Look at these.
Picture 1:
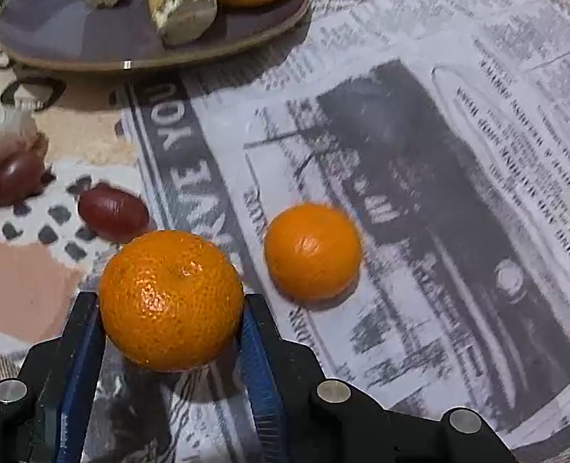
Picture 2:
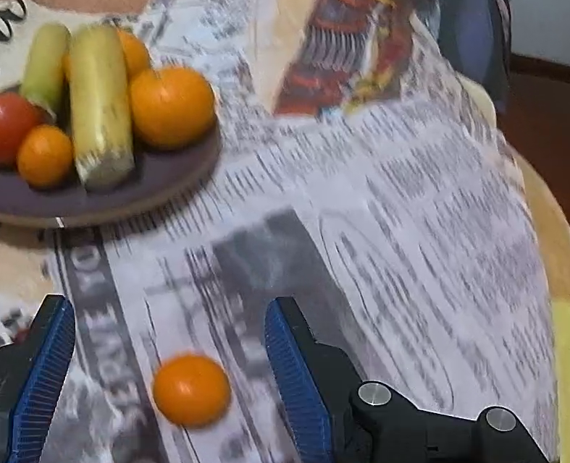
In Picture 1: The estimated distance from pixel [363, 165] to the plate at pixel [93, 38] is 7 inches.
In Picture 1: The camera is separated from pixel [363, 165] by 7 inches.
